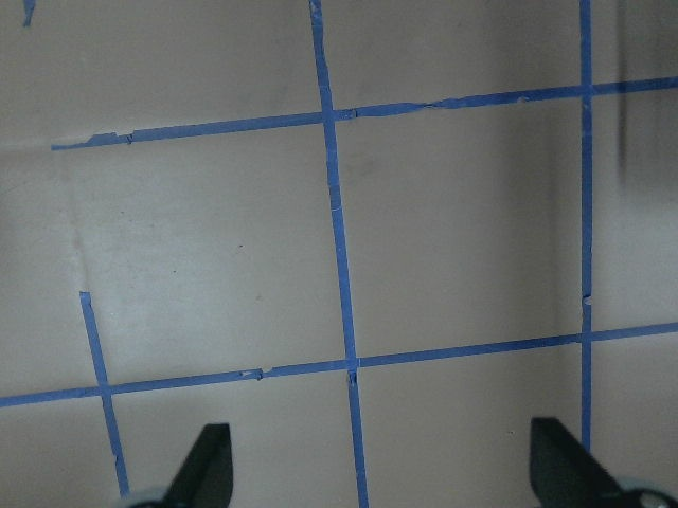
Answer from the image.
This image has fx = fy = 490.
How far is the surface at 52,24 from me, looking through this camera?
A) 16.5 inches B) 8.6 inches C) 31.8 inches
A

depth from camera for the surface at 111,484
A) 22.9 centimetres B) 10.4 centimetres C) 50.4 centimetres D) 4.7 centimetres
C

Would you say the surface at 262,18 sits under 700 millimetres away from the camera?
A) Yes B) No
A

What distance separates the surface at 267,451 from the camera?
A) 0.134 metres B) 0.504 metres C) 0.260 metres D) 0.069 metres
B

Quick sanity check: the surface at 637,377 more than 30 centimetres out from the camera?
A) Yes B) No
A

